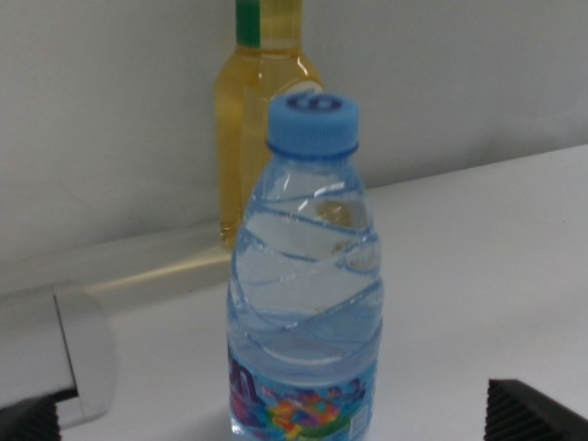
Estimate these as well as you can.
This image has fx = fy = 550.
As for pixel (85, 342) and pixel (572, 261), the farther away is pixel (572, 261).
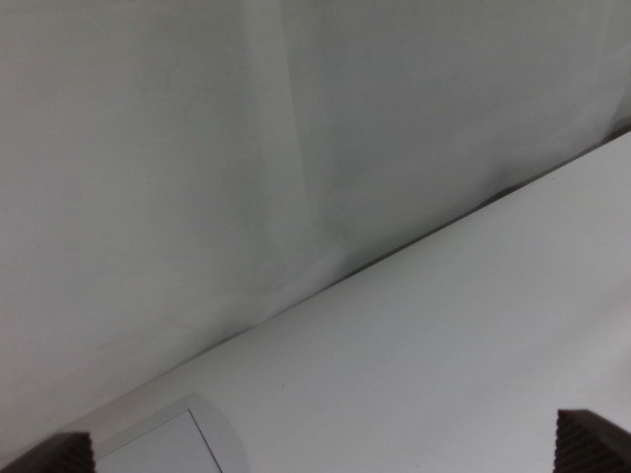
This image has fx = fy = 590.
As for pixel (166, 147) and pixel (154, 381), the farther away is pixel (154, 381).
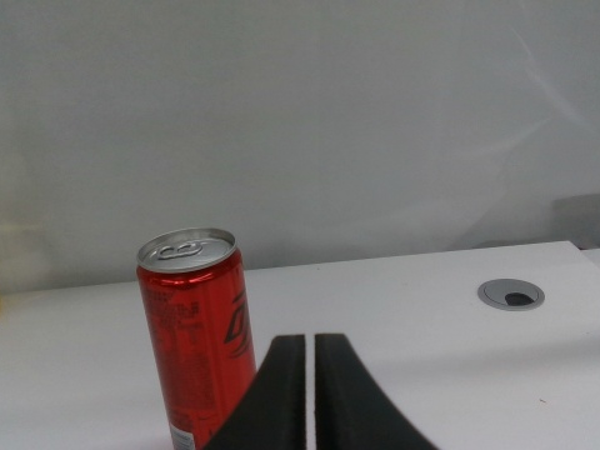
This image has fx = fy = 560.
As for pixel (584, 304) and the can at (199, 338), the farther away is pixel (584, 304).
